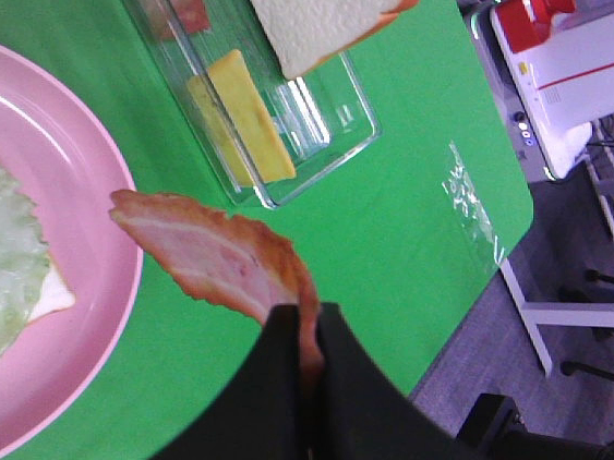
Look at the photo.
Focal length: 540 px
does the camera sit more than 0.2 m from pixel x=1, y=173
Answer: yes
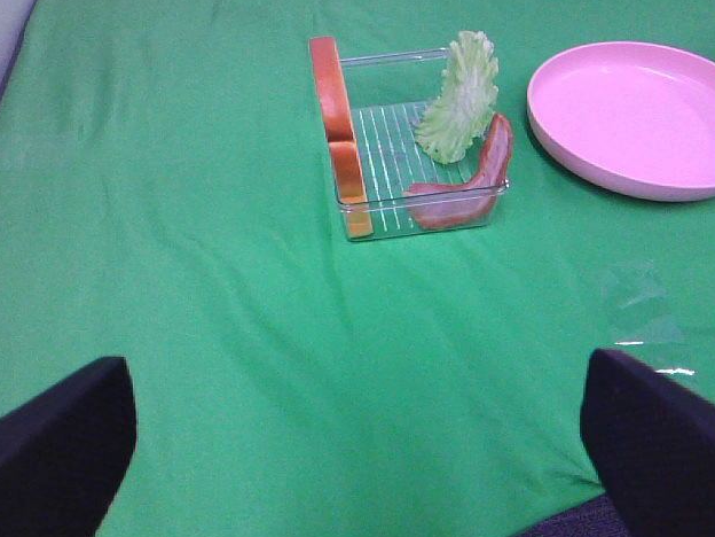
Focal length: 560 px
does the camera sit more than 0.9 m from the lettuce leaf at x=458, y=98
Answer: no
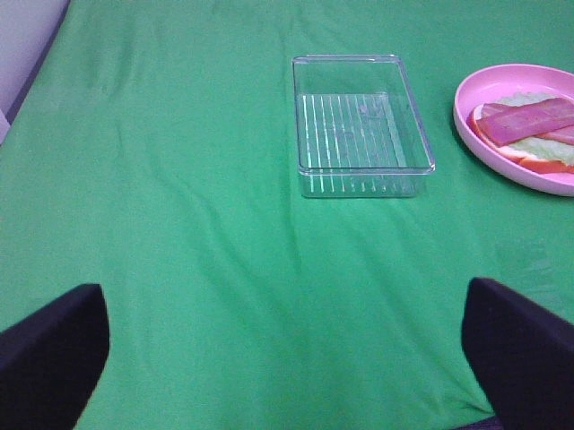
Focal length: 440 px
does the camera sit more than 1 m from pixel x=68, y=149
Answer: no
